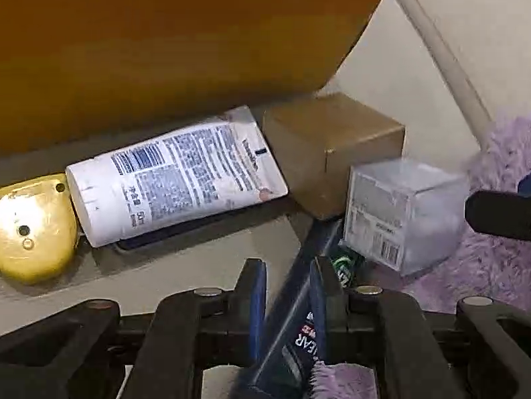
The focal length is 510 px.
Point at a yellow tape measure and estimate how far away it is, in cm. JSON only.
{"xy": [29, 233], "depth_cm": 21.5}
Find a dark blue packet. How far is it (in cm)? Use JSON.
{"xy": [293, 337], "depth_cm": 22.7}
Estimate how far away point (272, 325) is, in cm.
23.1
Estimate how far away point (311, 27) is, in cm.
26.7
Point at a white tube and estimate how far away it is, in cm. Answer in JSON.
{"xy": [176, 180], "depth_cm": 24.1}
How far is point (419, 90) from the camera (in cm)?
39.2
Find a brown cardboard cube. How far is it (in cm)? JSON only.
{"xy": [337, 149], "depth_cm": 25.0}
